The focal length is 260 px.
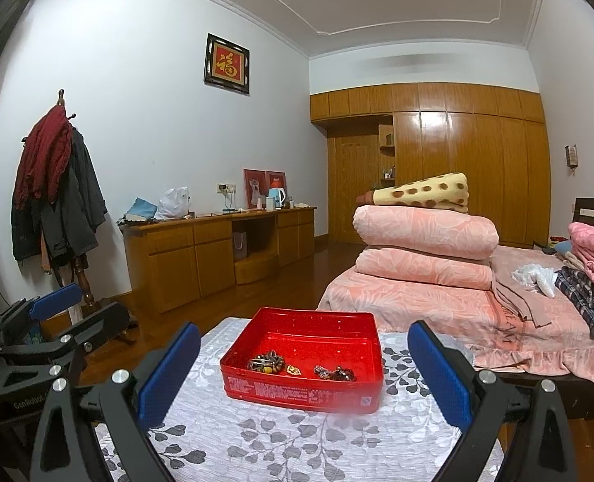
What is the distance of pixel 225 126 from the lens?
2.405 metres

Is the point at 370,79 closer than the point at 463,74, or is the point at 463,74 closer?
the point at 463,74

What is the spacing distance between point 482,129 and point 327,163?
2.643m

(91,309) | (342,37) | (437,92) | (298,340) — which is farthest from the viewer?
(342,37)

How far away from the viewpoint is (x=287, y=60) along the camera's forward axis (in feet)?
10.091

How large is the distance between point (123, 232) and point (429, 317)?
2.041 m

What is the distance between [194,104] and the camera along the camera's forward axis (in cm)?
203.7

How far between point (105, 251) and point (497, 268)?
2.442 metres

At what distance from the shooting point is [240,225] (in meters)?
2.302

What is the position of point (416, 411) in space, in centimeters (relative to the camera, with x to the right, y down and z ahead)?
(18.1, 25.9, 29.2)

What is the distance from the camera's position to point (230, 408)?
32.2 centimetres

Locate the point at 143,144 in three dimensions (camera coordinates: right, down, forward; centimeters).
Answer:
(-125.1, -80.2, 169.7)

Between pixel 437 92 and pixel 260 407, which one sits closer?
pixel 260 407

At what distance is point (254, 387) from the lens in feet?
1.090

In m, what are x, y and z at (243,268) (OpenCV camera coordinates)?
(-0.462, 0.236, 2.153)

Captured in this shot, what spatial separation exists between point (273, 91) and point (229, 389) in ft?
11.236

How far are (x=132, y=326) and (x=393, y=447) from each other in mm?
1780

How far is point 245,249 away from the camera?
7.352ft

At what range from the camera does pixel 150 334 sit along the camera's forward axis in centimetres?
137.3

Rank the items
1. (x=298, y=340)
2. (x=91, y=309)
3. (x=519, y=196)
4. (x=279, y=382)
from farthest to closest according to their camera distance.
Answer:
(x=519, y=196), (x=91, y=309), (x=298, y=340), (x=279, y=382)

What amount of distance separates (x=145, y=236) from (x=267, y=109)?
2.293 meters

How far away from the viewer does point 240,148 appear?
8.655 feet

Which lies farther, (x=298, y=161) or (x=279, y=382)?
(x=298, y=161)
